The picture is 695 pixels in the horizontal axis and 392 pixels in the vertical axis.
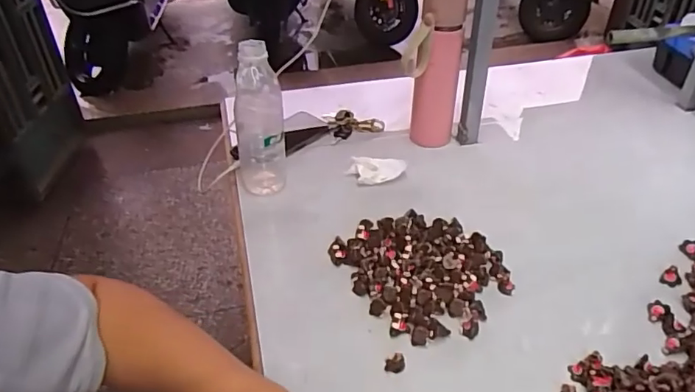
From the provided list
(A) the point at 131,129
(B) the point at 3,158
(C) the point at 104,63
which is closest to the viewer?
(B) the point at 3,158

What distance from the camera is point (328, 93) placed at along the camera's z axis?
98.6 cm

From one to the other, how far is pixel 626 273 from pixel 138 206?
1.668 meters

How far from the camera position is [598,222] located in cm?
68.6

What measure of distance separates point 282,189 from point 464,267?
29.0 cm

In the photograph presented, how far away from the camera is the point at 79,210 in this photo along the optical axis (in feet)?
6.128

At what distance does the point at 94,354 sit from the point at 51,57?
6.034ft

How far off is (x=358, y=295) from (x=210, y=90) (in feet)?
7.284

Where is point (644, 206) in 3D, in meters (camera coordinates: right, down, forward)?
(0.404, 0.015, 0.711)

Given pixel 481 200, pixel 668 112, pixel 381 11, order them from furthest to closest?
pixel 381 11 > pixel 668 112 > pixel 481 200

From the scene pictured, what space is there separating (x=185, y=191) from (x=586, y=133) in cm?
148.8

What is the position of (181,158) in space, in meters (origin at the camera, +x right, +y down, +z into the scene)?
(-0.673, -0.154, 2.122)

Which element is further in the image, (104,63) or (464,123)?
(104,63)

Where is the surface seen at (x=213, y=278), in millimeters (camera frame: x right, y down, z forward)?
(-412, 253, 1614)

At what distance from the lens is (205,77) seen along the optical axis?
8.809 feet

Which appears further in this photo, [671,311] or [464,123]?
[464,123]

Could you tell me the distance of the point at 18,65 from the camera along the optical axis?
1.748 m

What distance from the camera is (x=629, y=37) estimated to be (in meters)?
0.877

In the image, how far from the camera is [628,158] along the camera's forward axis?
80.8 centimetres

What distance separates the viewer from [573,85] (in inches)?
38.45

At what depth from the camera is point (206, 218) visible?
5.972 ft

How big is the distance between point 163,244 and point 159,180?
38.3 cm

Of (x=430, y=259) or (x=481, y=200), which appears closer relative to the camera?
(x=430, y=259)
